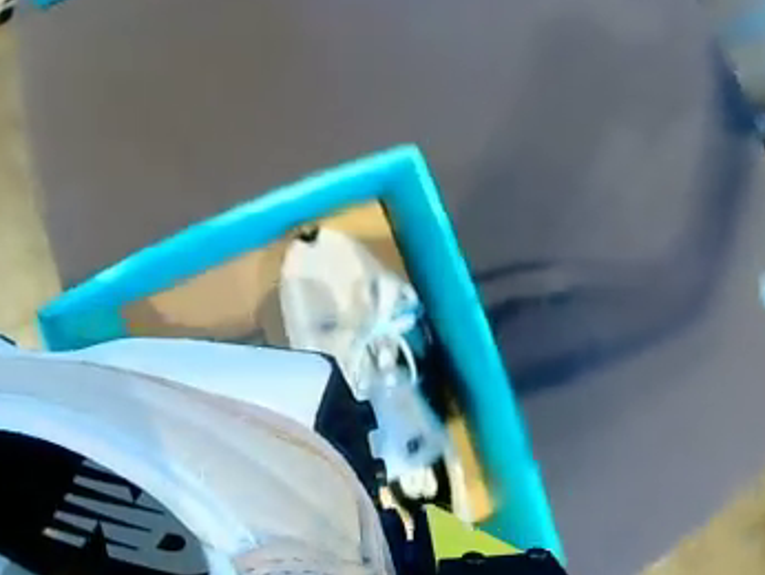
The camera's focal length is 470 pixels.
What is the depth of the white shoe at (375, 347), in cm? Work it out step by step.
Physical size ≈ 21.0 cm
Endpoints: (295, 239), (450, 449)
Size in the image = √((450 − 295)² + (449 − 239)²) = 261 px
Distance = focal length × physical size / size in the image = 470 × 21.0 / 261 = 37.8 cm
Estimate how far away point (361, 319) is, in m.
0.360
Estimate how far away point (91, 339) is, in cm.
32.9
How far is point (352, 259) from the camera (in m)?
0.374
